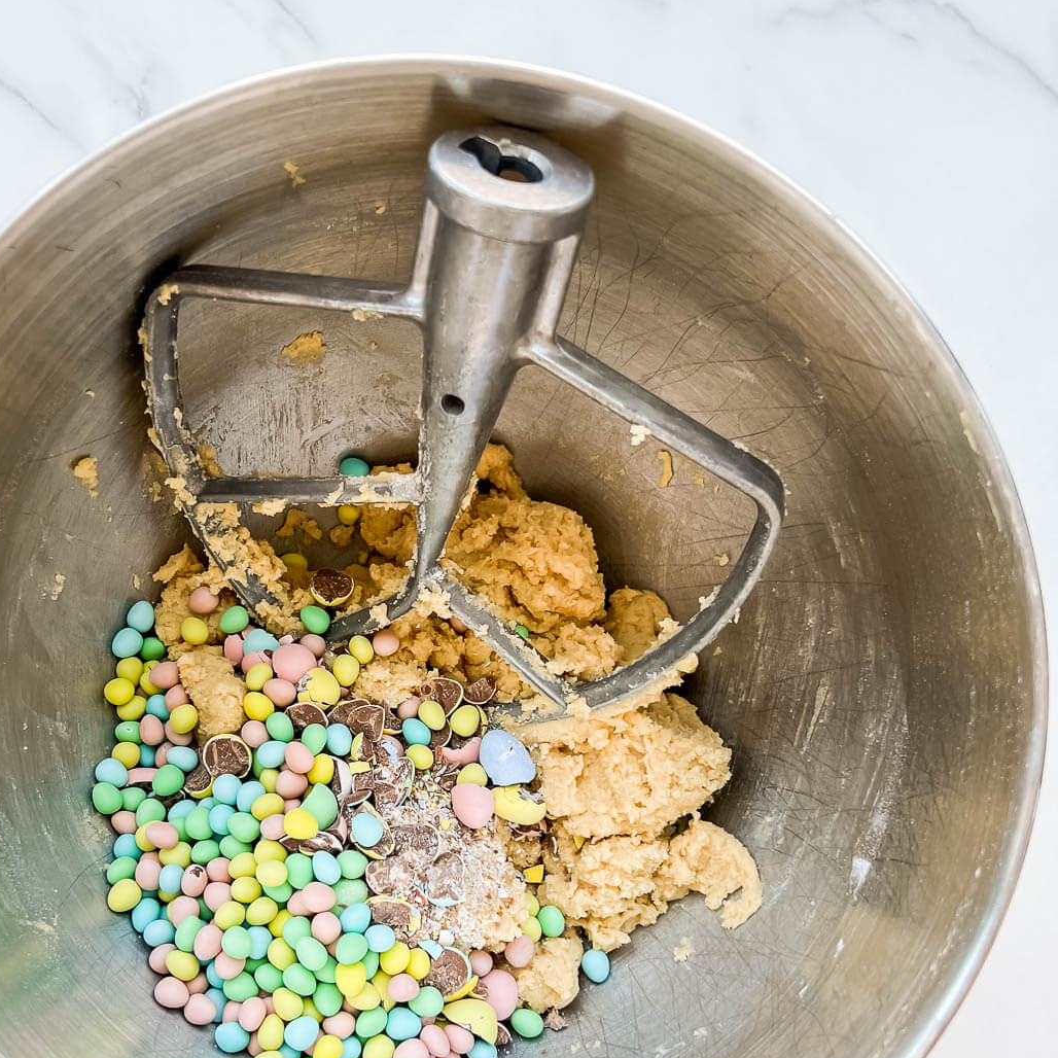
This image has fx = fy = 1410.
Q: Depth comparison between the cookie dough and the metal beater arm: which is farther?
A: cookie dough
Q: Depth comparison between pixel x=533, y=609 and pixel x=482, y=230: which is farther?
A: pixel x=533, y=609
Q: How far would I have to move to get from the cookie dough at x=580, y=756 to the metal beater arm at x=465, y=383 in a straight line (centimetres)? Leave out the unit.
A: 9.9
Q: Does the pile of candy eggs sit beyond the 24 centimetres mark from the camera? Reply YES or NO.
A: YES.
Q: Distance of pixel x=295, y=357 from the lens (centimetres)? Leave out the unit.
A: 32.4
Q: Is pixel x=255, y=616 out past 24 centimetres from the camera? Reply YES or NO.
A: YES.
